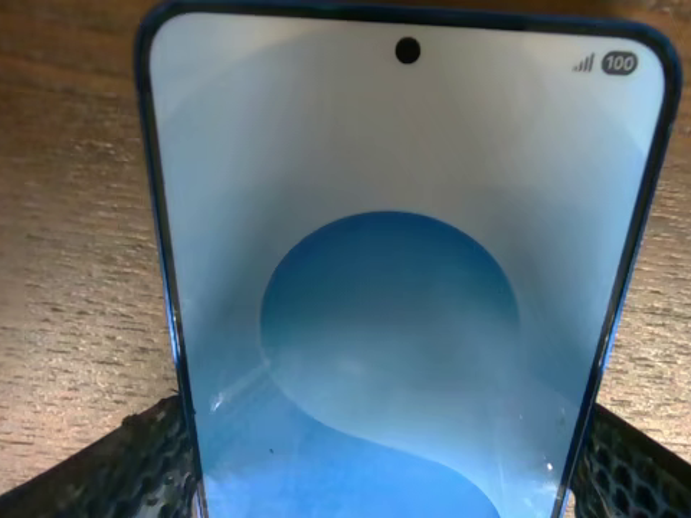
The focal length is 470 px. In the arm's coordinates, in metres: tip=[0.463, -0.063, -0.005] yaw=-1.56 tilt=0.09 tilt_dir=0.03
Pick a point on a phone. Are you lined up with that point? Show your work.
Phone: at (403, 153)
Where the gripper would land: (389, 425)
Error right in the image ≈ 0.003 m
Error up in the image ≈ 0.056 m
Image right, in the arm's axes = (cos(yaw), sin(yaw)) = (cos(-1.56), sin(-1.56)) = (0.011, -1.000)
Image up, in the arm's axes = (-sin(yaw), cos(yaw)) = (1.000, 0.011)
Move = error right × image right + error up × image up = 0.003 × (0.011, -1.000) + 0.056 × (1.000, 0.011) = (0.056, -0.002) m
New position = tip + move = (0.463, -0.063) + (0.056, -0.002) = (0.519, -0.065) m
Length of the move = √(0.056² + (-0.002)²) = 0.056 m
Lined up (within 0.02 m)? 0.056 ≥ 0.02, so no
